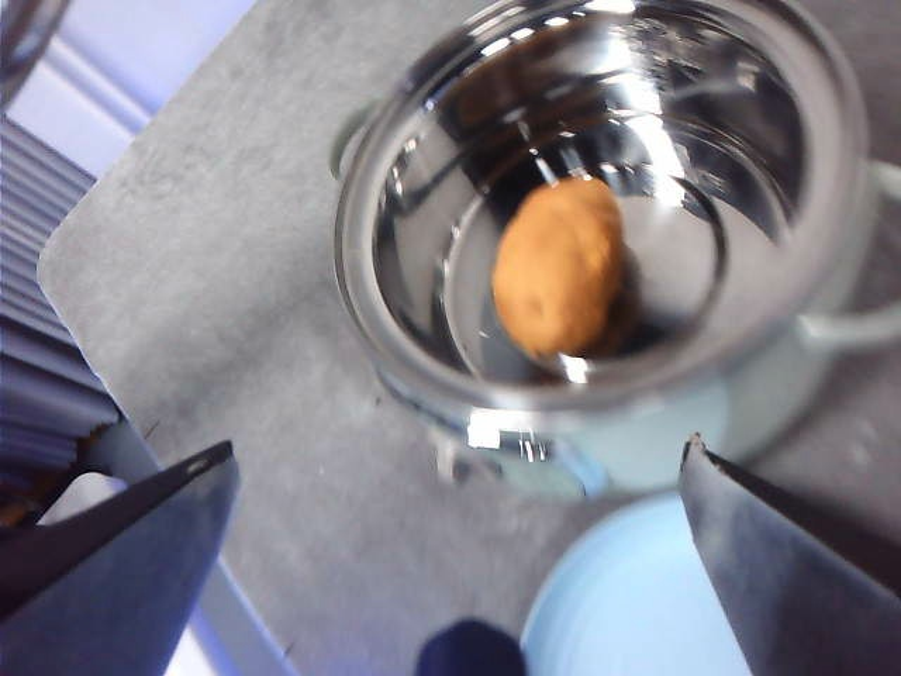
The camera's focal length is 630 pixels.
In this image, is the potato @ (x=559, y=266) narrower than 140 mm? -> Yes.
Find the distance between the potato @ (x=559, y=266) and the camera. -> About 299 mm.
